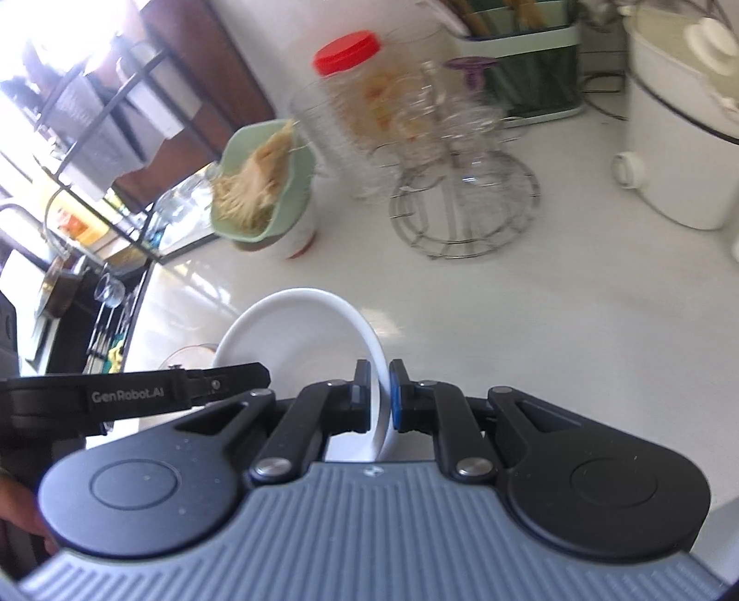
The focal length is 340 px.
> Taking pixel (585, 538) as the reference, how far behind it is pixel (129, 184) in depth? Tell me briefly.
Just about 46.0cm.
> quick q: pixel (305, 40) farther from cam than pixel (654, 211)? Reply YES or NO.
YES.
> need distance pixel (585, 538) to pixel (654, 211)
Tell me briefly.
It comes to 37.4cm.
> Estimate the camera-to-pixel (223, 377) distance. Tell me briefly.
Somewhere near 15.3cm.
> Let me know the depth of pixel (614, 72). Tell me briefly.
Looks like 36.8cm.
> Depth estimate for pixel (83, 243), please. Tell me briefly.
It's about 73.3cm away.
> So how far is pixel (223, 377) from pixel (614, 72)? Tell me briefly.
63.6cm or so.
